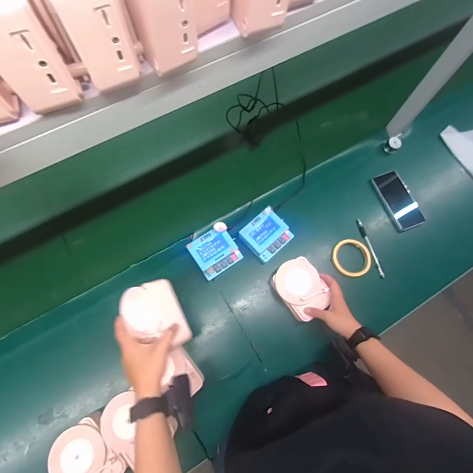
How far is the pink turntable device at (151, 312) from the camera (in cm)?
48.6
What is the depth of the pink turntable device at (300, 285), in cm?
61.6
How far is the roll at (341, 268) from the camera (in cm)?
67.5
